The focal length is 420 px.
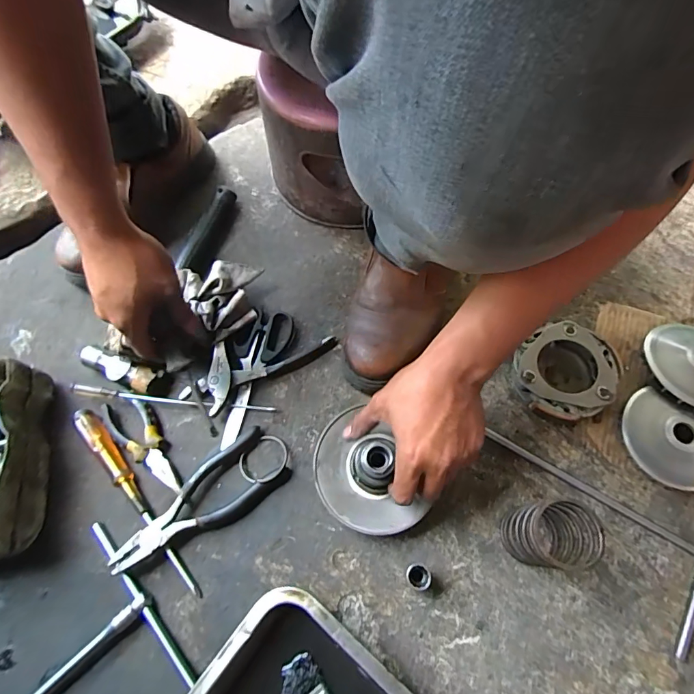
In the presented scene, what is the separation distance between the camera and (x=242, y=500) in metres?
0.464

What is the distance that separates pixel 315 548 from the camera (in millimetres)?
452

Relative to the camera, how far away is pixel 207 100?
2.539 ft

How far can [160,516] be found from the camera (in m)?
0.455

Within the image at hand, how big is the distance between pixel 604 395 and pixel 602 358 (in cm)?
4.4

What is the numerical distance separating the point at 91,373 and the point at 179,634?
32.4cm

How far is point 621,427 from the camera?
0.473 meters

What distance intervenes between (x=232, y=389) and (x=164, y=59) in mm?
701

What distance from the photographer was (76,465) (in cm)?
50.5

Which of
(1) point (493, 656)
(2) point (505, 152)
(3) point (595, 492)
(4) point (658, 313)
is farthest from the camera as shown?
(4) point (658, 313)

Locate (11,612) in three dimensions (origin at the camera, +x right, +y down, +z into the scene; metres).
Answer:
(-0.357, 0.282, 0.450)

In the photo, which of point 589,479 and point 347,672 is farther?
point 589,479

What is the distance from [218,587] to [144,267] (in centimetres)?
33.4

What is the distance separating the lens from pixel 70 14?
0.301 metres

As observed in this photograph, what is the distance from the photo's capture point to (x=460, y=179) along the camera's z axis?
0.413 ft

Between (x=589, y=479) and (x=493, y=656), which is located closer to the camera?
(x=493, y=656)

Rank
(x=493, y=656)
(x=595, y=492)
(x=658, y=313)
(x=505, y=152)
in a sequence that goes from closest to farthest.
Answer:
(x=505, y=152), (x=493, y=656), (x=595, y=492), (x=658, y=313)

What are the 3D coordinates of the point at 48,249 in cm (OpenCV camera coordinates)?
(-43.6, -14.2, 61.7)

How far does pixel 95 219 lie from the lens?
34.1 cm

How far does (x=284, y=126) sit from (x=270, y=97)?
0.039 m

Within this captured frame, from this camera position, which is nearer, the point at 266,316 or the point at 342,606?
the point at 342,606

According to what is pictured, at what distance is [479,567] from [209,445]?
325 mm

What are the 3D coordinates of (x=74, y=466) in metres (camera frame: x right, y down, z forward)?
(-0.326, 0.142, 0.505)
